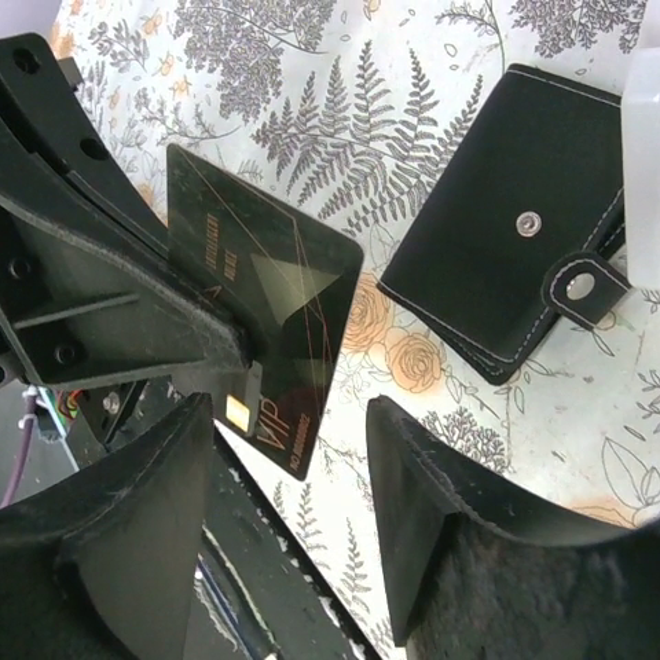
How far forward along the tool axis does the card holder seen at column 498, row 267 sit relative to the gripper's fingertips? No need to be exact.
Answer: 3 in
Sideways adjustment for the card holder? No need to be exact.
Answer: right: 3 in
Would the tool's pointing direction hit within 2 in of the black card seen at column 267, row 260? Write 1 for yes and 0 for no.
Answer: 1
